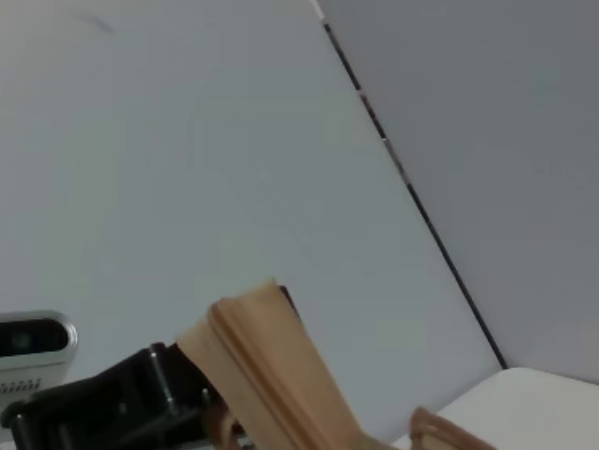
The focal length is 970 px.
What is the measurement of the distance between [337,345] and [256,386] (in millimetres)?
629

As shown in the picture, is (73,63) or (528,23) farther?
(73,63)

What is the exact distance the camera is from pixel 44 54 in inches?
29.86

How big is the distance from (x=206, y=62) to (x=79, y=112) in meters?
0.11

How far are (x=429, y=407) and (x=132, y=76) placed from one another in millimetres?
389

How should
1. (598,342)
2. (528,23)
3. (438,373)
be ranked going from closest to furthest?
1. (528,23)
2. (598,342)
3. (438,373)

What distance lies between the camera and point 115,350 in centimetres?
78.1

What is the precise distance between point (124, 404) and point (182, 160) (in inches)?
22.19

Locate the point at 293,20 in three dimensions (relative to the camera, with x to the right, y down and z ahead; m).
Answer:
(-0.005, -0.172, 0.830)

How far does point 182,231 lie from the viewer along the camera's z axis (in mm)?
799

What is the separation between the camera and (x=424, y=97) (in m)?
0.77

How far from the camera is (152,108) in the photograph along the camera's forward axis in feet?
2.59

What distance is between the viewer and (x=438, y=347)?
88.1cm

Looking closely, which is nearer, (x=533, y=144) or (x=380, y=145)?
(x=533, y=144)

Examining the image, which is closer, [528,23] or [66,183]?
[528,23]

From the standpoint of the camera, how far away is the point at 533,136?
68.5 centimetres

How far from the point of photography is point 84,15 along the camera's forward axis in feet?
2.52

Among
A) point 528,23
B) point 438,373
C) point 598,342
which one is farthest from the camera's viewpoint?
point 438,373

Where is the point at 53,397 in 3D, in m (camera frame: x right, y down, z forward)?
(-0.065, 0.045, 0.253)

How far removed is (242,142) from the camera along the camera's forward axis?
2.676 feet

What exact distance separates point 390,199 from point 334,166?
60 millimetres

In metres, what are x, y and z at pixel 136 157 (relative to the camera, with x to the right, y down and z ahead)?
(-0.132, -0.055, 0.785)

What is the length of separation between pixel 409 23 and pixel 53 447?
0.55 metres
